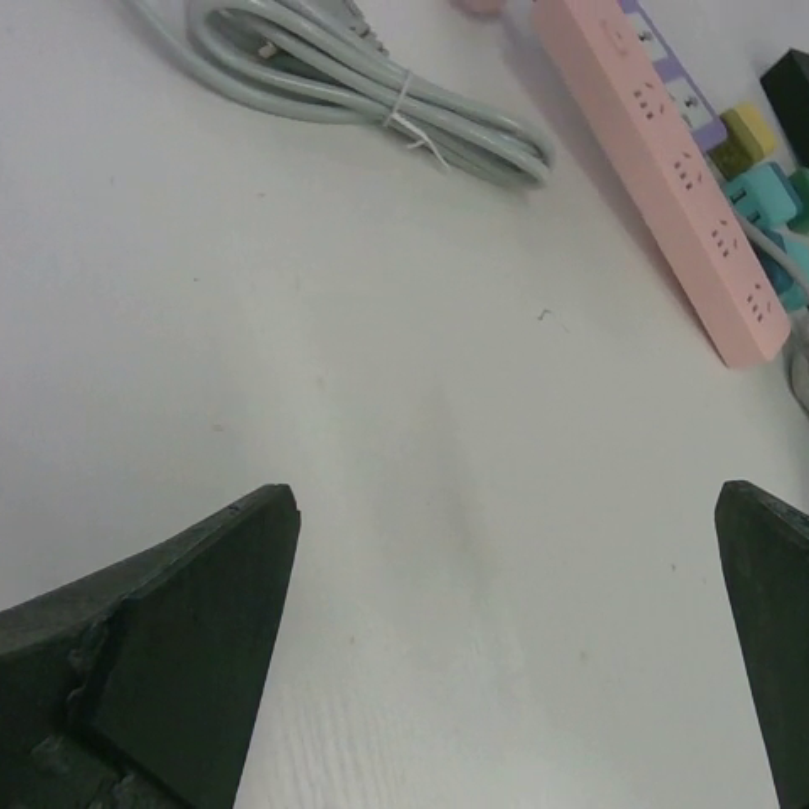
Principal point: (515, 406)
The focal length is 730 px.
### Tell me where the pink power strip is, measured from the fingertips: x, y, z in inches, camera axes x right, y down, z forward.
1.5, -8.1, 8.4

